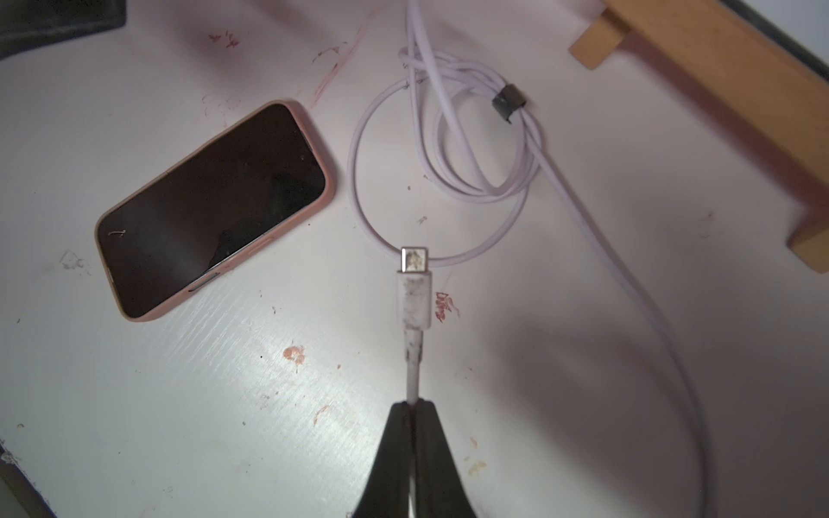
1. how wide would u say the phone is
76 millimetres
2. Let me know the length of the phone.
149 millimetres
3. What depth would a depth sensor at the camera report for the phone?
181 millimetres
